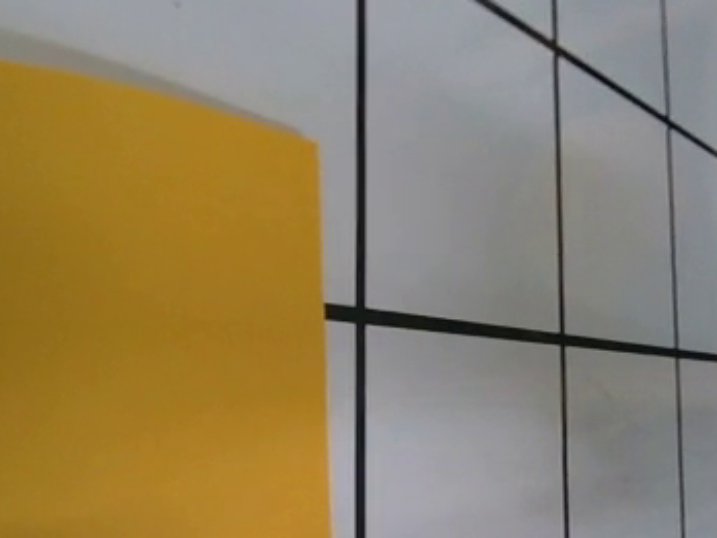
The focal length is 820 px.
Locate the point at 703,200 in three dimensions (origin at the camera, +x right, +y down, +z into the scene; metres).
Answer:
(0.161, -0.031, 0.384)

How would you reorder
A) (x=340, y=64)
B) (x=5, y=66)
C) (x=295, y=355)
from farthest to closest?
(x=340, y=64), (x=295, y=355), (x=5, y=66)

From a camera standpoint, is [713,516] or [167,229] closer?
[167,229]

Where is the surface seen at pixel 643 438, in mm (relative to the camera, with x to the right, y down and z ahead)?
(109, 65, 309)

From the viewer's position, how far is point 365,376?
194mm

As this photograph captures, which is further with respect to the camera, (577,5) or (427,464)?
(577,5)

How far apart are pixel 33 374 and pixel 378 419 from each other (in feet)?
0.289

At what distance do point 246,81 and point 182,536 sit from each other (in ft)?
0.309

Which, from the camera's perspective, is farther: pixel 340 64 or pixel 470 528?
pixel 470 528

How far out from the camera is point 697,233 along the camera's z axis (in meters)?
0.373

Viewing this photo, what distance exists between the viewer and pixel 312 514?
0.175 meters

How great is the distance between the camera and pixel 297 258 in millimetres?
181

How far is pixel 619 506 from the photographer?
0.945ft

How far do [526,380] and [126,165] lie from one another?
146 mm

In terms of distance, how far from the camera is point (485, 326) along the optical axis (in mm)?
235

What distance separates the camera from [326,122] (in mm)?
193

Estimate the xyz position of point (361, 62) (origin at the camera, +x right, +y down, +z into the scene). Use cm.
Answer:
(0.1, -5.1, 20.6)

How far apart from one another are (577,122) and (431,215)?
3.92 inches

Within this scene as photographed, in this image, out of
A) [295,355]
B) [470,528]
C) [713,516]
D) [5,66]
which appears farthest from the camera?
[713,516]

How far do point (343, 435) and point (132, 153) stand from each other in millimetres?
79

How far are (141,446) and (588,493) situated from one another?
0.582 ft

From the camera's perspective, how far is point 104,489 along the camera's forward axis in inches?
5.49

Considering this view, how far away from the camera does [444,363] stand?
0.218m
